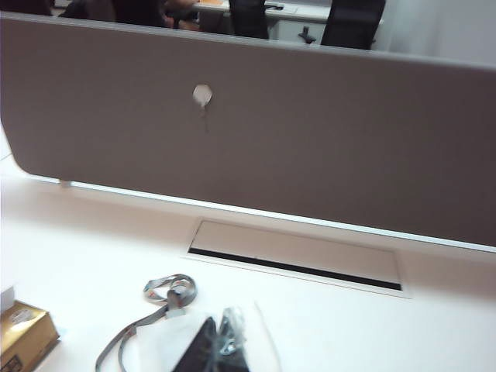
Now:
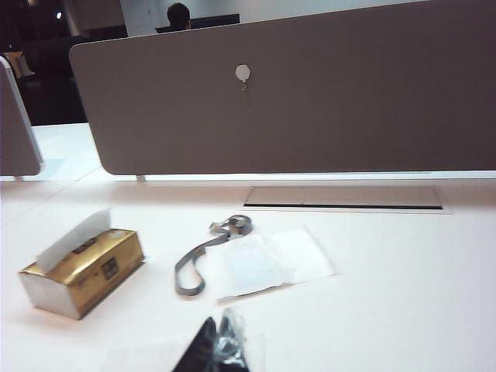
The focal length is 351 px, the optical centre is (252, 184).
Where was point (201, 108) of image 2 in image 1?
[149, 123]
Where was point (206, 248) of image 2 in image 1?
[138, 328]
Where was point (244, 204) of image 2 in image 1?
[189, 248]
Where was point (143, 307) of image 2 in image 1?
out of view
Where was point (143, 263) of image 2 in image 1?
[58, 342]
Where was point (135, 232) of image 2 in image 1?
[46, 313]
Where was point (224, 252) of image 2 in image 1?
[159, 336]
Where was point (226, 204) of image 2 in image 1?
[169, 245]
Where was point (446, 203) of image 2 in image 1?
[405, 280]
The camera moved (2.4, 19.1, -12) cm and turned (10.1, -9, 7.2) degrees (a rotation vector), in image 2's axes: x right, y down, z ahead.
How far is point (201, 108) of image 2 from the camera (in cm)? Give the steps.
Same point in image 1: (149, 123)
Lens distortion: small
With the camera's turn undone = (149, 123) rotated by (-10.1, 9, -7.2) degrees = (205, 196)
Parallax in y = 196 - 108 = 88 px
Pixels from centre = 196 - 184 = 12 px
Depth = (focal length * move down - pixels from centre * move ahead) / parallax = (351 * 19.1 - 12 * (-12)) / 88 = (6704.1 - (-144)) / 88 = 6848.1 / 88 = 77.8 cm
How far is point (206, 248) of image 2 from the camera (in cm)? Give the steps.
Same point in image 1: (138, 328)
Lens distortion: small
With the camera's turn undone = (138, 328) rotated by (-10.1, 9, -7.2) degrees = (212, 411)
Parallax in y = 411 - 248 = 163 px
Pixels from centre = 411 - 184 = 227 px
Depth = (focal length * move down - pixels from centre * move ahead) / parallax = (351 * 19.1 - 227 * (-12)) / 163 = (6704.1 - (-2724)) / 163 = 9428.1 / 163 = 57.8 cm
